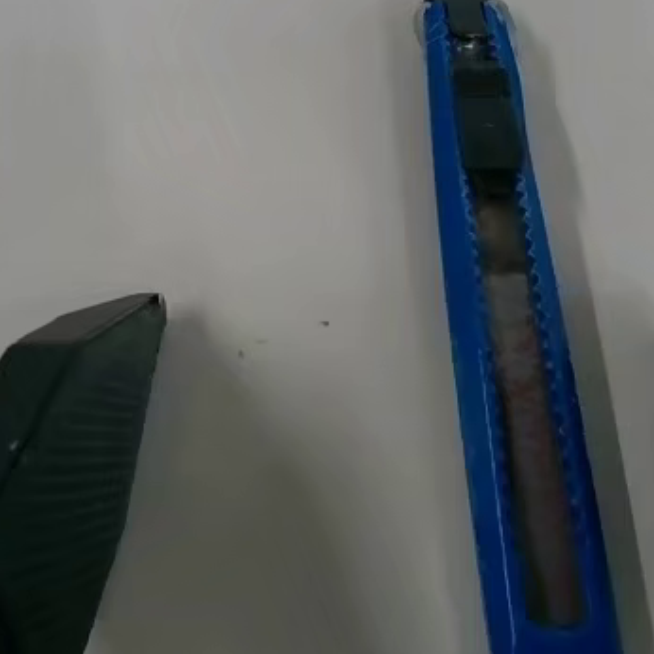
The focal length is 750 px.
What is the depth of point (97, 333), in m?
0.076
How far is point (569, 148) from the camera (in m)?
0.122
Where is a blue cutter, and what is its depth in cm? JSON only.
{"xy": [539, 541], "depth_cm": 8.4}
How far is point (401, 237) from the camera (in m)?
0.112
